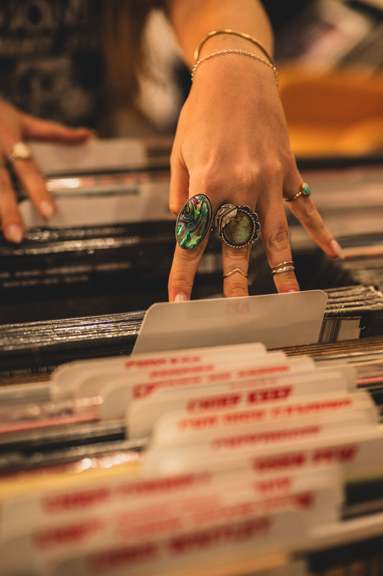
1. hey which is further back, the abalone shell ring @ (194, 221) or the gold bangle bracelet @ (233, 34)
gold bangle bracelet
2. camera to the beaded bracelet @ (236, 52) distance pls
Give it in m. Leave out the unit.
0.375
3. Work out how far the green gemstone ring @ (237, 225) is from the camera's viewpoint. Give it in m. Leave out the unit.
0.344
4. farther from camera: pixel (95, 421) than pixel (332, 254)?
no
5. Can you tell how far pixel (139, 382) is from the camera? Give it in m. Leave out the unit.
0.261
6. Check whether the distance from the camera to pixel (361, 259) is below 0.3 m.
no
